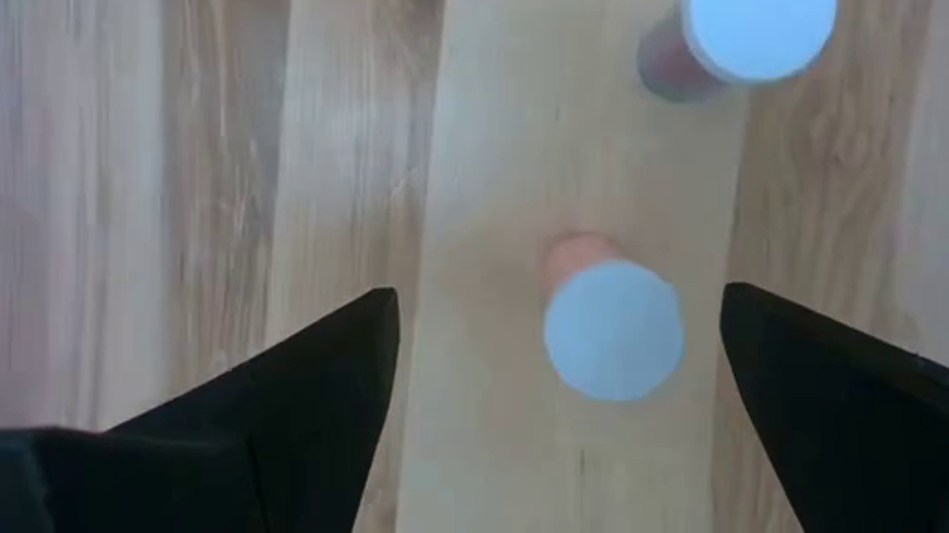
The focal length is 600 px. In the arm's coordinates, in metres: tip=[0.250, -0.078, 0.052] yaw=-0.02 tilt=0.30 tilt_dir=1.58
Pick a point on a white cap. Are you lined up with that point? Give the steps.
White cap: pixel (760, 0)
Spot straight below the gripper: (556, 311)
Gap right in the picture ≈ 0.037 m
Gap up in the picture ≈ 0.056 m
Picture right, in the arm's axes = (cos(yaw), sin(yaw)) = (cos(-0.02), sin(-0.02)) = (1.000, -0.020)
Picture up, in the arm's axes = (-sin(yaw), cos(yaw)) = (0.020, 1.000)
Move = gap right × picture right + gap up × picture up = 0.037 × (1.000, -0.020) + 0.056 × (0.020, 1.000) = (0.038, 0.055) m
Target = tip + move = (0.250, -0.078) + (0.038, 0.055) = (0.288, -0.023) m
Distance to move = √(0.038² + 0.055²) = 0.067 m
Lined up (within 0.02 m)? 0.067 ≥ 0.02, so no
